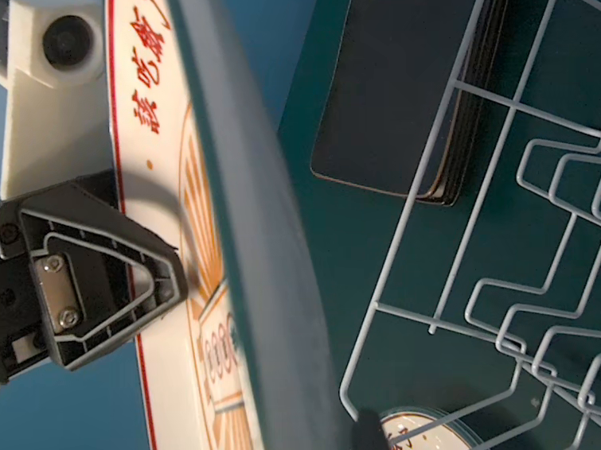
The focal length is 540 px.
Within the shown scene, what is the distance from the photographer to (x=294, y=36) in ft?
2.654

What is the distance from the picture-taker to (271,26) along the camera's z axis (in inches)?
31.10

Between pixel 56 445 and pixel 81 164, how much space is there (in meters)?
0.734

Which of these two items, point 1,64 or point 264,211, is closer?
point 264,211

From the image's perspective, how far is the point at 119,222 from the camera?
0.647 ft

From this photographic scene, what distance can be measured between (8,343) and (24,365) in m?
0.011

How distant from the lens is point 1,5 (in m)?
0.192

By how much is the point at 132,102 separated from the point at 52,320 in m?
0.088

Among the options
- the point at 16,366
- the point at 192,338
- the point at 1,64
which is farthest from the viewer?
the point at 16,366

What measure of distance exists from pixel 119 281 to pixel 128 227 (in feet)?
0.078

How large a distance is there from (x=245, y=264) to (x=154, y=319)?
13.8cm

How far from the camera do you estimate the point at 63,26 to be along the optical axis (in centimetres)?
19.5

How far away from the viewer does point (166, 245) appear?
0.189 meters

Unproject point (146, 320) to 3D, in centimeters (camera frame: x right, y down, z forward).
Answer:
(-5.5, 3.0, 20.0)

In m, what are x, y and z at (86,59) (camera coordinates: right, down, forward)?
(-0.082, -0.061, 0.201)

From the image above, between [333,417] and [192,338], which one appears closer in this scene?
[333,417]

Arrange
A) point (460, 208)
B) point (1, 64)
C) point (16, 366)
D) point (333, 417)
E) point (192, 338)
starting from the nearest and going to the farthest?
point (333, 417), point (192, 338), point (1, 64), point (16, 366), point (460, 208)

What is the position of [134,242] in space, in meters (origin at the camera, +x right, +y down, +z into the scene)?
(-0.057, 0.004, 0.191)

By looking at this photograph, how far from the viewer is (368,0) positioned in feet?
1.796

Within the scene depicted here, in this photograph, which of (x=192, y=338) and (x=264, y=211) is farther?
(x=192, y=338)

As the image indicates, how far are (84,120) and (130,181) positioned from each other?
0.035 meters

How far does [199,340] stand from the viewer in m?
0.174

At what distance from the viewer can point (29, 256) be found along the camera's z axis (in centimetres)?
21.8
